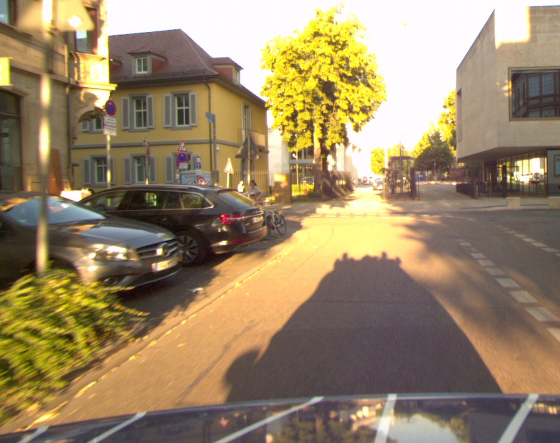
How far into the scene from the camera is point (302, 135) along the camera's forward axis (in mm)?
29597

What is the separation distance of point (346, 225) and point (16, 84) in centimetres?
990

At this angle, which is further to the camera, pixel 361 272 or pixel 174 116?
pixel 174 116

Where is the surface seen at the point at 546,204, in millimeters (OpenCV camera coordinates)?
(13650, -721, 18847)

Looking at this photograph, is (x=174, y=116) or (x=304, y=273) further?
(x=174, y=116)

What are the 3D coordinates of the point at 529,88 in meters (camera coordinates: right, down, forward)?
(20.78, -11.05, 30.33)

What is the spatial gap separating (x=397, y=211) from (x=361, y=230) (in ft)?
26.3

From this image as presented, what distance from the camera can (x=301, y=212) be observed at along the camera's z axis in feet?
74.7

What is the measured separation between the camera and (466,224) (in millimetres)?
13265

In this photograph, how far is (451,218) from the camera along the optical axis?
15.1 metres

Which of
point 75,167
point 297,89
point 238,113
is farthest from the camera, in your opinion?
point 238,113

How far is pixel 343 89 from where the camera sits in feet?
90.0

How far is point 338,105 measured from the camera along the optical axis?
2869 cm

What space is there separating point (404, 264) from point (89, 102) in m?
11.4

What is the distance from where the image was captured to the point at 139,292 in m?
6.09

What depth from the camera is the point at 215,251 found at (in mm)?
8044

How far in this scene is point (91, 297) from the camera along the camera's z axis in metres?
5.41

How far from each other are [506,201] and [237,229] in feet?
64.2

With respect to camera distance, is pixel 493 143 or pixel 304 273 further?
pixel 493 143

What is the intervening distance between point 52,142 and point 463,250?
11695mm

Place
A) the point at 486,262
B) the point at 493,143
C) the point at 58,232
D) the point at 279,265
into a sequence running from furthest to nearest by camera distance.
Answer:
the point at 493,143 → the point at 279,265 → the point at 486,262 → the point at 58,232

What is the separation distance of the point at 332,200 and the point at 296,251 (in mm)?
19330

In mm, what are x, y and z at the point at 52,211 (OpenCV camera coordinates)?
(-3236, -192, 7508)
